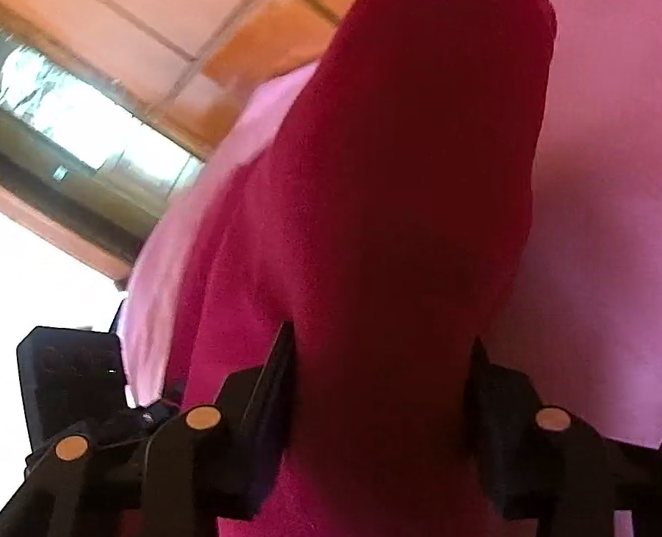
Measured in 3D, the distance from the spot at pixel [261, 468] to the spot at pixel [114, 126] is 373 cm.
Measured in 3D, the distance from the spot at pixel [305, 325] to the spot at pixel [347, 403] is 2 cm.
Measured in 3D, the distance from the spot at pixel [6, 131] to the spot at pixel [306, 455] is 379 cm.
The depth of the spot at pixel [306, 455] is 10 cm.
